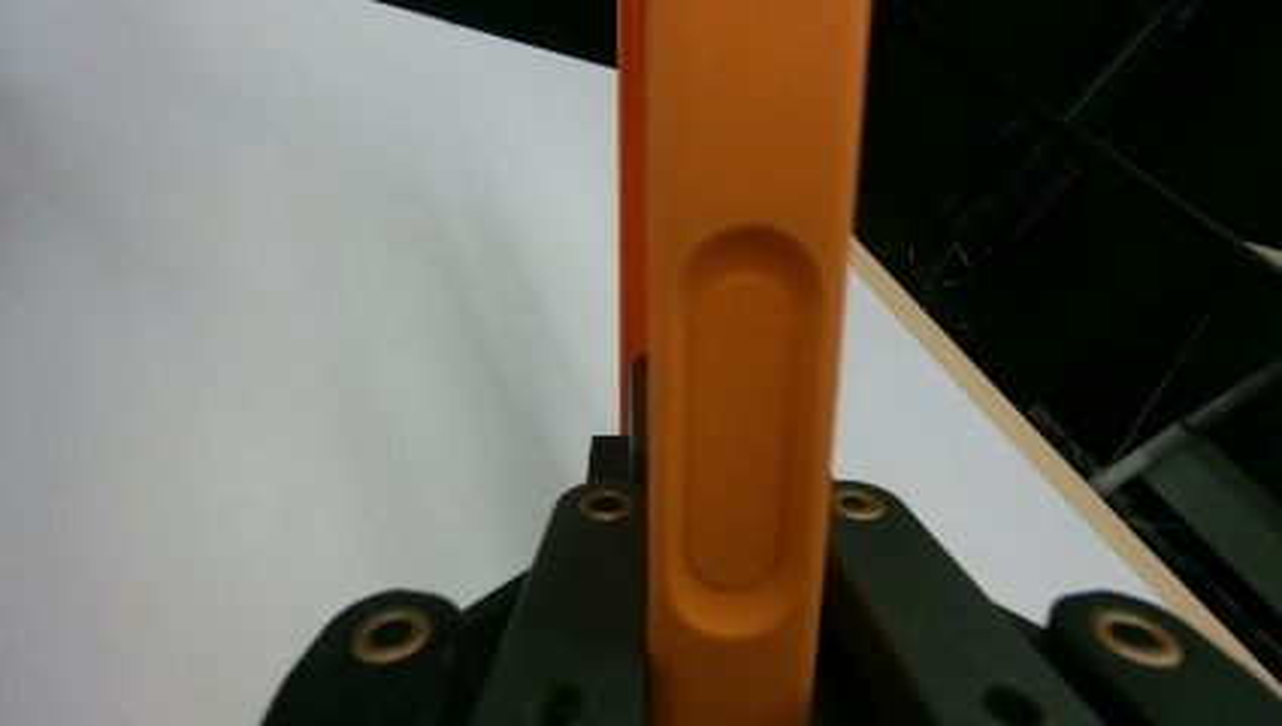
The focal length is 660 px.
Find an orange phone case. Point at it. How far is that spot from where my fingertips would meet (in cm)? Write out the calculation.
Where the fingertips would meet: at (691, 400), depth ≈ 11.2 cm
Orange phone case: at (754, 62), depth ≈ 4.3 cm
Forward = object depth - fingertip depth = 4.3 - 11.2 = -6.9 cm
Right of the fingertips ≈ -0.1 cm
Down from the fingertips ≈ -2.6 cm
Distance = sqrt(forward^2 + right^2 + down^2) = sqrt((-6.9)^2 + (-0.1)^2 + (-2.6)^2) = 7.4 cm
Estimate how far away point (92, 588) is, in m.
0.159
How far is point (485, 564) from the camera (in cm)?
20.7
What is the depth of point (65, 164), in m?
0.247
